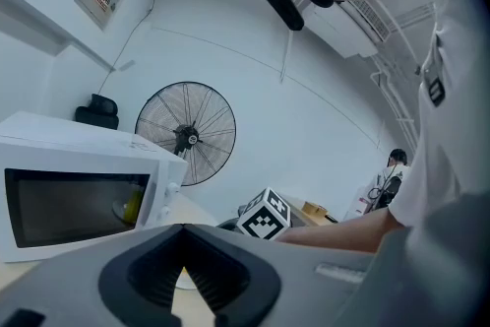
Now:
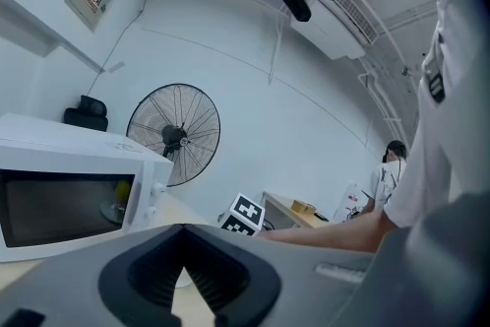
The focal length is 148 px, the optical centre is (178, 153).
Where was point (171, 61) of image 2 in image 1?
[182, 59]
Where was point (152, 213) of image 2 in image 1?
[165, 213]
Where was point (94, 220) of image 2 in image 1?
[107, 220]
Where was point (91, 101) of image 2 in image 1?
[103, 100]
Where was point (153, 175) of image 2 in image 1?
[168, 175]
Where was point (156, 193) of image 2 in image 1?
[171, 193]
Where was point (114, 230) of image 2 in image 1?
[127, 231]
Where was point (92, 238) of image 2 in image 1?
[105, 238]
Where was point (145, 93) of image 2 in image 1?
[153, 90]
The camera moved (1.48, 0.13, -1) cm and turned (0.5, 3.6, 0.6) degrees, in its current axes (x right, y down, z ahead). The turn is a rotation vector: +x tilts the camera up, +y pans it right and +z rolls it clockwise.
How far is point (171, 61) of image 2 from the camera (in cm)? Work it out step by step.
Same point in image 1: (182, 59)
Lens distortion: too large to triangulate
Depth by eye ≈ 150.0 cm
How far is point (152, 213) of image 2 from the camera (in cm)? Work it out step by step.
Same point in image 1: (165, 213)
Lens distortion: small
Corrected for the turn = (165, 213) rotated by (-0.5, -3.6, -0.6) degrees = (156, 215)
Shift in x = 156 − 152 = 4 px, too small to triangulate
Depth by eye ≈ 40.5 cm
